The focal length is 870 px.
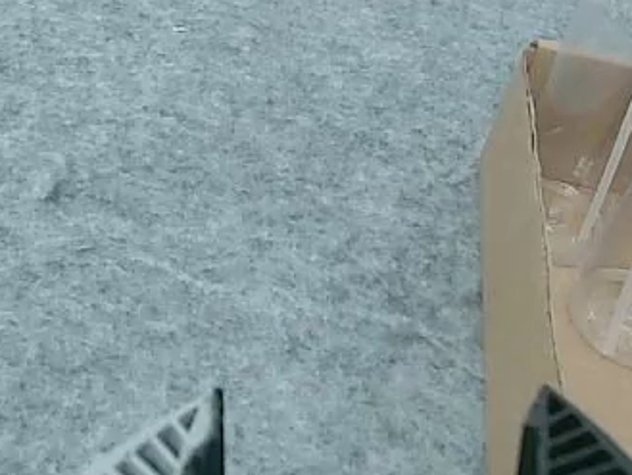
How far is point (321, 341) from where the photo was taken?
0.968 ft

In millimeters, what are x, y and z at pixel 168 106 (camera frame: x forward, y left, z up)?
(364, 62, 54)

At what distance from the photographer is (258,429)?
26.8cm

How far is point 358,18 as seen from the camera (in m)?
0.43

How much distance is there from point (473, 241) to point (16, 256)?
0.558ft

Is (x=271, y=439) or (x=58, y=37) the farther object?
(x=58, y=37)

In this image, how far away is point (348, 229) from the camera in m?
0.33

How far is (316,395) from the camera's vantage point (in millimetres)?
280

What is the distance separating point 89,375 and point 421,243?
0.14 m

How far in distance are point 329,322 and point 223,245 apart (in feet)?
0.16

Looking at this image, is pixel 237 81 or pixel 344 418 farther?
pixel 237 81

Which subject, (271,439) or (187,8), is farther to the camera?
(187,8)

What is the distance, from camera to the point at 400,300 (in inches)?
12.31

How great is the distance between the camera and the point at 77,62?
376 millimetres

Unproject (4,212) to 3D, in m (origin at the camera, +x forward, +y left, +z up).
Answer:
(0.311, 0.111, 0.009)

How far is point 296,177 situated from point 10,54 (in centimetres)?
13.4

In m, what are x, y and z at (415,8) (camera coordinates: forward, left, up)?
(0.443, -0.050, 0.115)

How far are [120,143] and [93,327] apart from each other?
9.0cm

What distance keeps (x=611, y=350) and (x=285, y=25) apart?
213mm

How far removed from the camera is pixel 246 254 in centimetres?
31.6

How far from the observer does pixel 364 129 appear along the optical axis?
375 mm
